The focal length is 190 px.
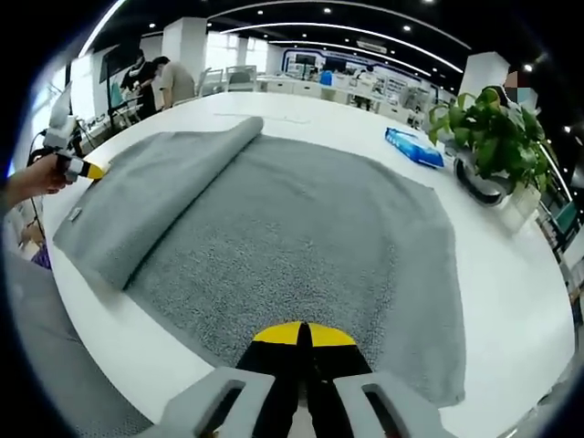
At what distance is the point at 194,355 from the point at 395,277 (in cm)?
16.4

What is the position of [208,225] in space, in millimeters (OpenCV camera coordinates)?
(-85, -8, 163)

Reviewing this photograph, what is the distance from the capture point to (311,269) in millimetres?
147

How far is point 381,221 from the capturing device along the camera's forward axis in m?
0.20

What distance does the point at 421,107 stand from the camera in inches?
87.18

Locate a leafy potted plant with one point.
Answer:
(479,137)

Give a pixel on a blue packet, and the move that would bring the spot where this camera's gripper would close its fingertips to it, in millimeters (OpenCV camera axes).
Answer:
(412, 146), offset (255, -266, 243)

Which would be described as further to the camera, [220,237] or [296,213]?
[296,213]

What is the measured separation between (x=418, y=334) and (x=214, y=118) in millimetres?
622

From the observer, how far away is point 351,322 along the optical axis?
0.393ft

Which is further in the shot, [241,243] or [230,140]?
[230,140]

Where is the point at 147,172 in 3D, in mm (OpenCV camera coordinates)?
(-233, -95, 212)

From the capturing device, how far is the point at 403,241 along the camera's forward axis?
17.9 cm

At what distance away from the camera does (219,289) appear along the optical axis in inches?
4.92

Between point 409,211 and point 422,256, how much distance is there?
0.07 metres

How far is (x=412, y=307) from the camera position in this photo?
5.09 inches

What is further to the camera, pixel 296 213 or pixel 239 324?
pixel 296 213

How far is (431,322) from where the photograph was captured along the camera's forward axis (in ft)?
0.39
